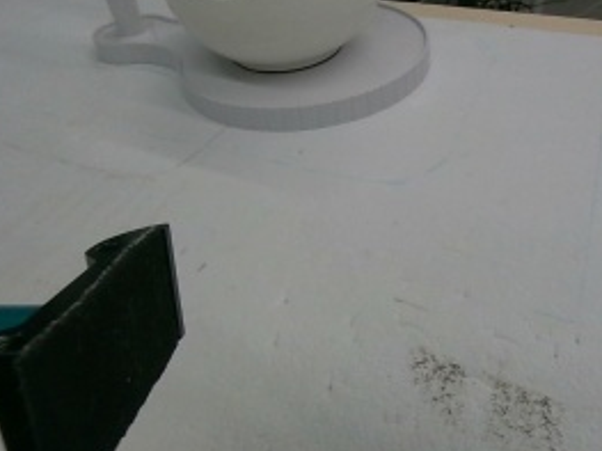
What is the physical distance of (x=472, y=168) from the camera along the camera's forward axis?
24.2 centimetres

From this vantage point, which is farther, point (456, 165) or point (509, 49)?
point (509, 49)

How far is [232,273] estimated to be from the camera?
215 millimetres

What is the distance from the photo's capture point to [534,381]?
0.519 ft

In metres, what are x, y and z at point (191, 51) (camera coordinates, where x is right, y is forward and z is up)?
(-0.073, 0.345, 0.117)

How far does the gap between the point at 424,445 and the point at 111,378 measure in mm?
110

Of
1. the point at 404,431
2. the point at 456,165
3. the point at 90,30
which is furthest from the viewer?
the point at 90,30

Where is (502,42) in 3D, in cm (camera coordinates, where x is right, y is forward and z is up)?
(14.3, 33.8, 13.0)

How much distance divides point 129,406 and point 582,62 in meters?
0.335

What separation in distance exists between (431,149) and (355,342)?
12.4cm

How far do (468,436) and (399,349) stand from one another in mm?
38

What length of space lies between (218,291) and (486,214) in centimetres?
12.2

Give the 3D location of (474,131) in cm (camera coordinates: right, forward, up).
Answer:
(9.6, 26.5, 5.2)

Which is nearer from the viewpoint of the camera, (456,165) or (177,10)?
(456,165)

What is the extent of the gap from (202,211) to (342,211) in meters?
0.068

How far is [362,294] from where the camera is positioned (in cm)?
19.6

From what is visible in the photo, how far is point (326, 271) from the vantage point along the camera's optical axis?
208mm

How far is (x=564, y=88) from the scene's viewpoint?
28.6cm

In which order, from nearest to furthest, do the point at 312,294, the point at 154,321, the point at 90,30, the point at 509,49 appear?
the point at 154,321
the point at 312,294
the point at 509,49
the point at 90,30

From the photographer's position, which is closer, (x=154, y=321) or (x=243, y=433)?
(x=154, y=321)

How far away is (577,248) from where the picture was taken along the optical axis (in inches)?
7.69

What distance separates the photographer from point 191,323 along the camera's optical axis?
19.9 centimetres

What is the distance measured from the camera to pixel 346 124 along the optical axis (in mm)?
285
